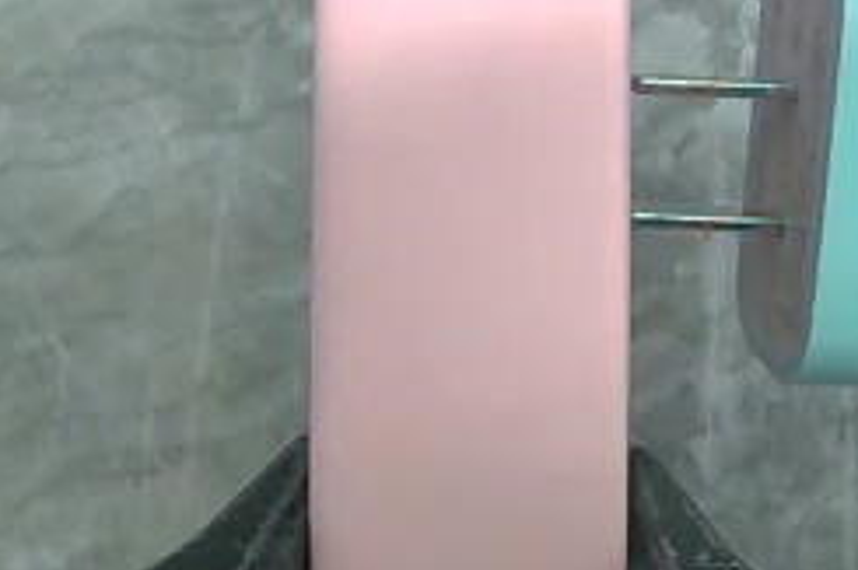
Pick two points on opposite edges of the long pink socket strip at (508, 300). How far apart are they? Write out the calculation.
Real size ≈ 2.6 cm
Opposite edges: (317, 299), (628, 301)
Size in pixels = sqrt((628 - 317)^2 + (301 - 299)^2) = 311 px
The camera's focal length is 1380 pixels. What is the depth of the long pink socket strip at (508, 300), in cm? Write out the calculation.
Distance from the camera = focal length * real size / size in pixels = 1380 * 2.6 / 311 = 11.5 cm
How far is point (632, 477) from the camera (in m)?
0.130
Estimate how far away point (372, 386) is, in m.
0.112
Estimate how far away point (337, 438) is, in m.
0.112
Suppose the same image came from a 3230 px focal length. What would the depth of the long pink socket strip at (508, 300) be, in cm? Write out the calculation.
Distance from the camera = focal length * real size / size in pixels = 3230 * 2.6 / 311 = 27.0 cm
